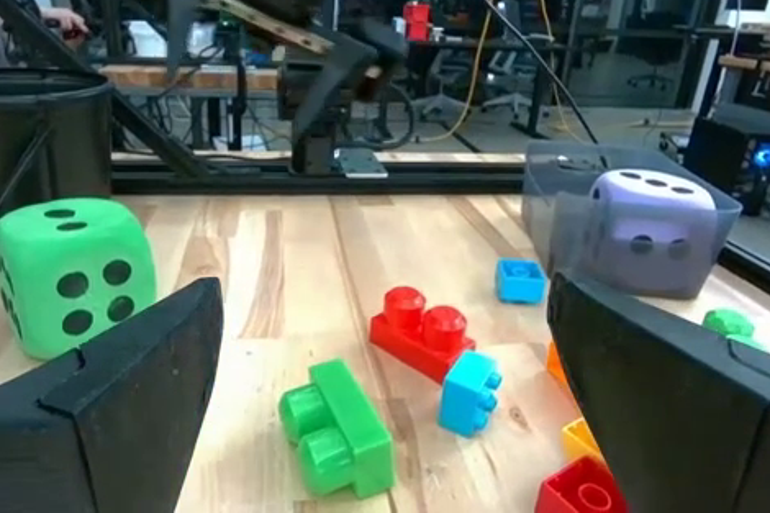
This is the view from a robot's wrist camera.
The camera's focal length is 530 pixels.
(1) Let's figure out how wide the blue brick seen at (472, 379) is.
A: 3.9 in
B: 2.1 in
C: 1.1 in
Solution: C
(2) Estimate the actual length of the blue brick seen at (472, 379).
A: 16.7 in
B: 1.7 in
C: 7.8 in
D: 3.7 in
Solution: B
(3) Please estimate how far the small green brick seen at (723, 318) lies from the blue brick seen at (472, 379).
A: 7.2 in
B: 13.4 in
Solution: A
